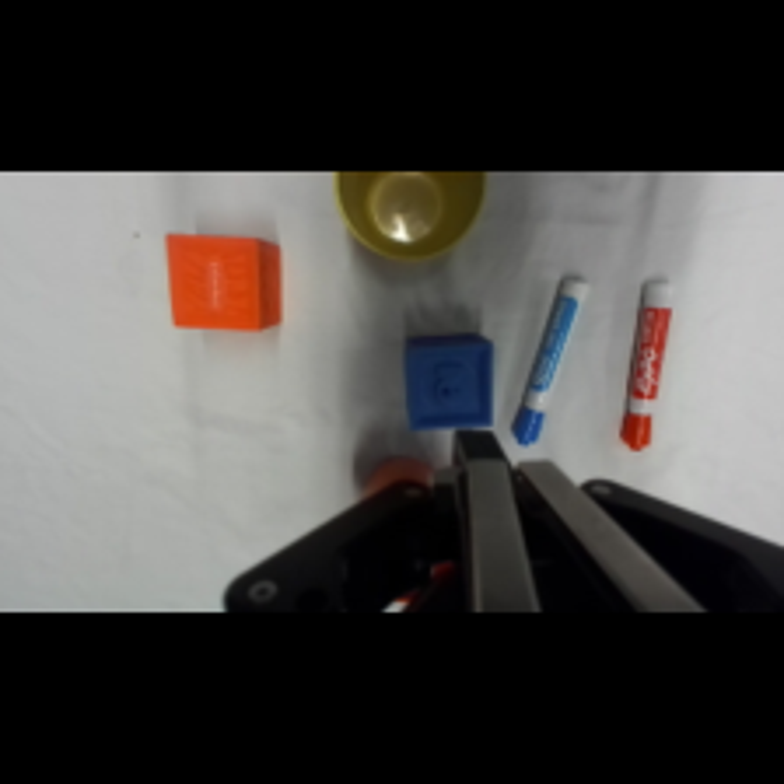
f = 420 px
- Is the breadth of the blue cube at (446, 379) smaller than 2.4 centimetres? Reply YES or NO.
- NO.
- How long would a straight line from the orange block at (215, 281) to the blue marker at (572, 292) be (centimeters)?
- 24.3 centimetres.
